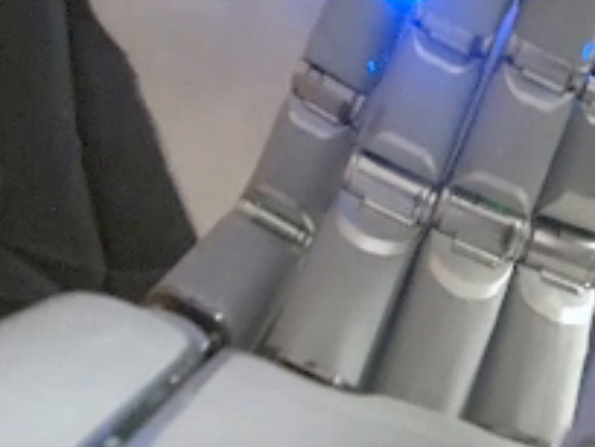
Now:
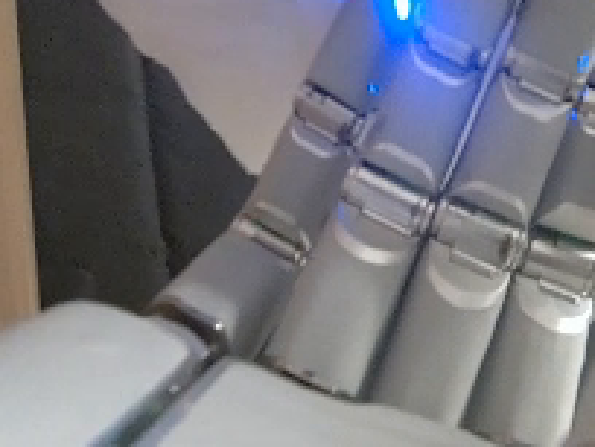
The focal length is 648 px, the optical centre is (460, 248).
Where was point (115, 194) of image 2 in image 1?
[26, 86]
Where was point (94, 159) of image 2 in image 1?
[5, 47]
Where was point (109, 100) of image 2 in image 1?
out of view
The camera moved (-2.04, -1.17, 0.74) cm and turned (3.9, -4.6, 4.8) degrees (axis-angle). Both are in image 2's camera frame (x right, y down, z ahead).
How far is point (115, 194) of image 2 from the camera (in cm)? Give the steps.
In image 1: (26, 86)
Lens distortion: small, but non-square pixels can throw off triangulation
Depth by eye ≈ 49.8 cm
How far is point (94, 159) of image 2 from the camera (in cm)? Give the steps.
In image 1: (5, 47)
Lens distortion: small, but non-square pixels can throw off triangulation
Depth by eye ≈ 49.2 cm
